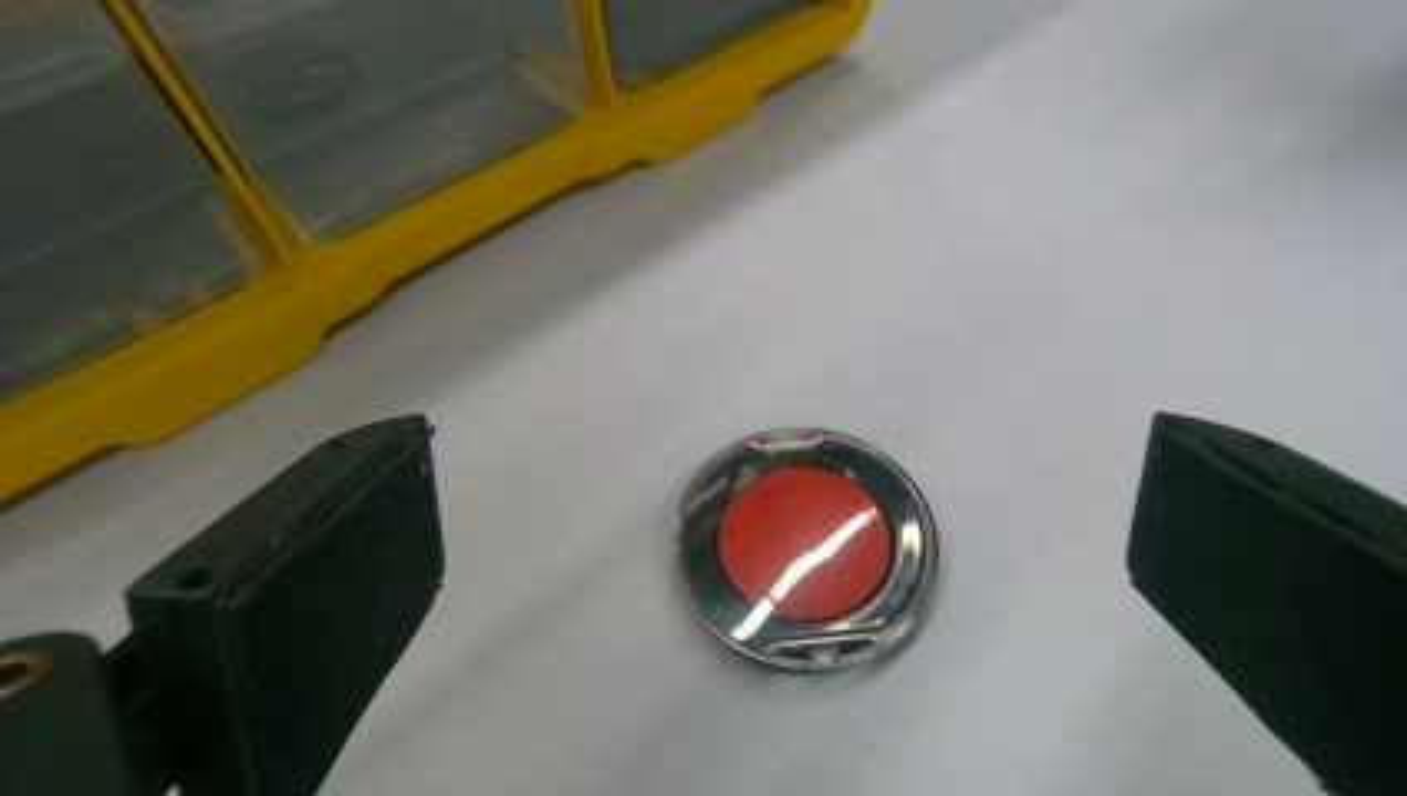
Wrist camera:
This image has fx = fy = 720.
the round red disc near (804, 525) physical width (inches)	1.5
